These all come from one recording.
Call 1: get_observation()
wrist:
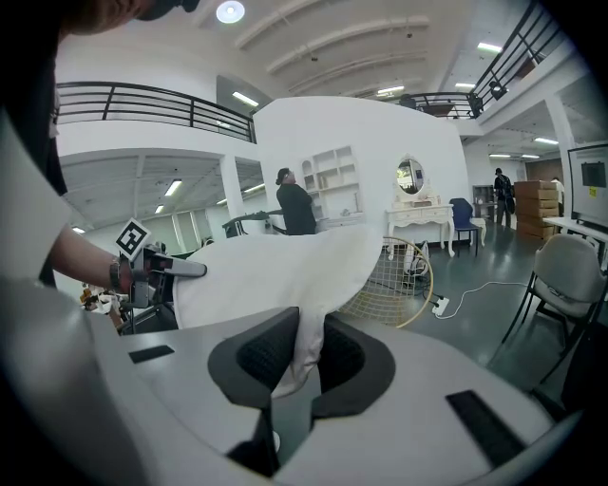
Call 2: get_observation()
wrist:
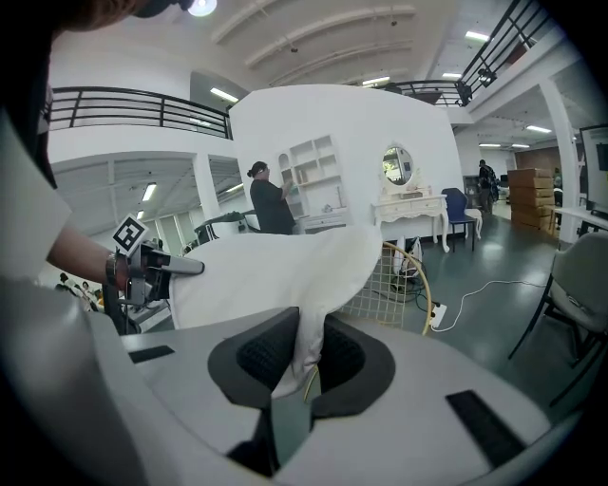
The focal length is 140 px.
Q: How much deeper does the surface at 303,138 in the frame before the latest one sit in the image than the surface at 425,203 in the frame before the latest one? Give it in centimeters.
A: 82 cm.
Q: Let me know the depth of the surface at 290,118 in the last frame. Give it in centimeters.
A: 209 cm.
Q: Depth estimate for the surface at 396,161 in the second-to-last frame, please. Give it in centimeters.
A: 191 cm.
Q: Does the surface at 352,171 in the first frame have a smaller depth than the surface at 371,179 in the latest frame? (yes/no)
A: No.
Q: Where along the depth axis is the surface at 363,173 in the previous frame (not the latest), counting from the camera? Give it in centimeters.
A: 221 cm.
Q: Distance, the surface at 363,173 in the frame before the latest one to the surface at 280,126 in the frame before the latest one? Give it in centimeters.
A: 207 cm.
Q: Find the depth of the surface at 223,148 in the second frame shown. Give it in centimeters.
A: 251 cm.
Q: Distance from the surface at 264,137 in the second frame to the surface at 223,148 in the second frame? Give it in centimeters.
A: 93 cm.
